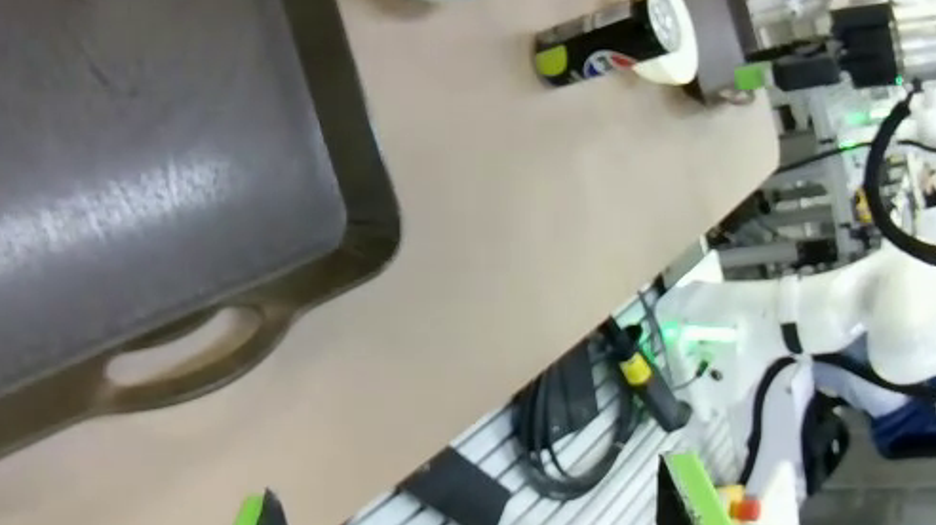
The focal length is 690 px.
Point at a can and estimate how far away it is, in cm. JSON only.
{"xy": [632, 31], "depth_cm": 48.3}
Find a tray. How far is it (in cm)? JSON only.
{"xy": [105, 136], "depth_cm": 29.5}
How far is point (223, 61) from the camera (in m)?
0.347
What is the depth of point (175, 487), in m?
0.300
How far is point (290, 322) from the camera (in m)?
0.329
